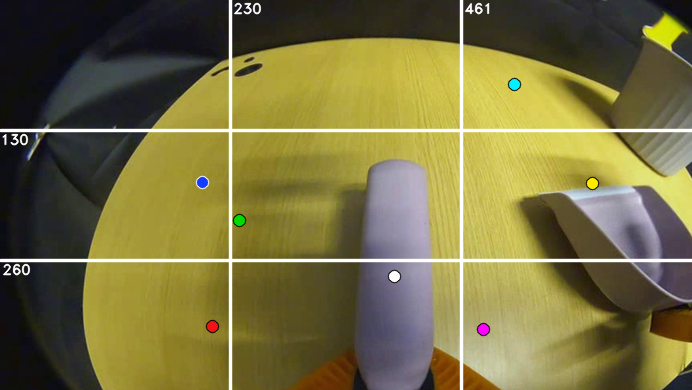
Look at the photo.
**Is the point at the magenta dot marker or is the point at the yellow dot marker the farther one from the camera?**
point at the yellow dot marker

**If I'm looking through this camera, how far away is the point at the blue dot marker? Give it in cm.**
25.5

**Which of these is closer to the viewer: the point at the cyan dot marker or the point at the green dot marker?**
point at the green dot marker

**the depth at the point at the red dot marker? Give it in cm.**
16.4

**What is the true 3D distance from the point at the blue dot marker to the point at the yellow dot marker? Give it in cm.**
44.9

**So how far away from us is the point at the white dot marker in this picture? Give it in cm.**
10.9

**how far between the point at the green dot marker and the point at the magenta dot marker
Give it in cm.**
22.4

